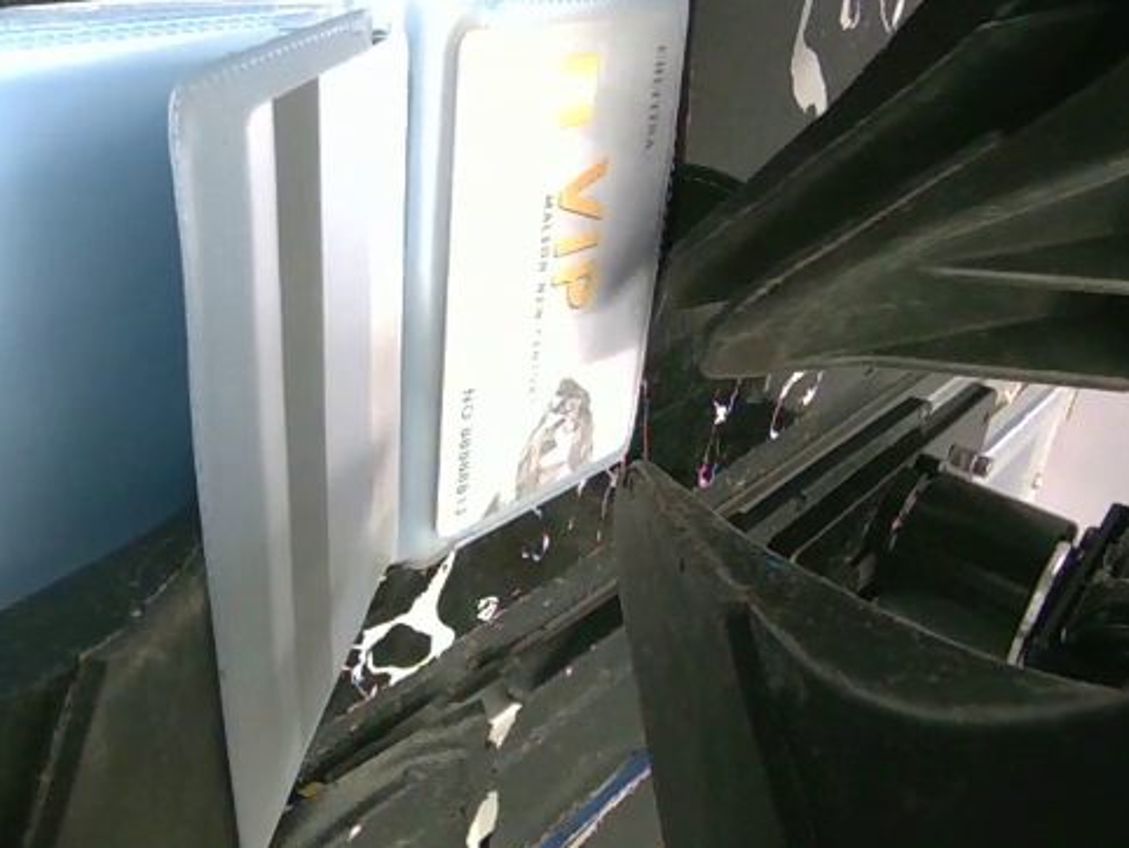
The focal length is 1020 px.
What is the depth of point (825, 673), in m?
0.072
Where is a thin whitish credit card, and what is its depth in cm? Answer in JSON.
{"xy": [563, 118], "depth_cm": 16.5}
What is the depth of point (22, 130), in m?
0.102
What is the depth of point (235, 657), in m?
0.111
